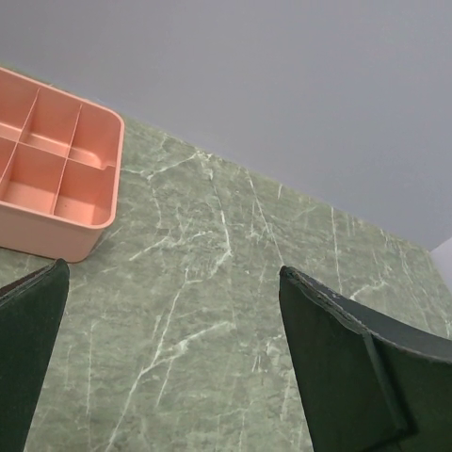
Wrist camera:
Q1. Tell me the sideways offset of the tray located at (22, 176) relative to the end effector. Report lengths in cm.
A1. left by 21.1 centimeters

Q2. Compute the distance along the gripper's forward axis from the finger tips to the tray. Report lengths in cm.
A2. around 26.9 centimeters

